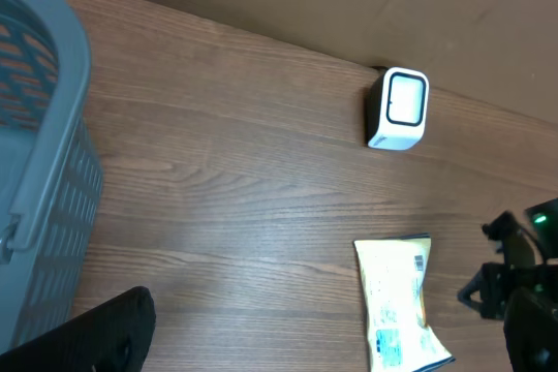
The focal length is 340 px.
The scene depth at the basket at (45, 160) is 19.5 centimetres.
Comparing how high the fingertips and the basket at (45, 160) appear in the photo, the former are lower.
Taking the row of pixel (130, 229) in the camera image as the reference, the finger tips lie below it.
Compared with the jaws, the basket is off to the left.
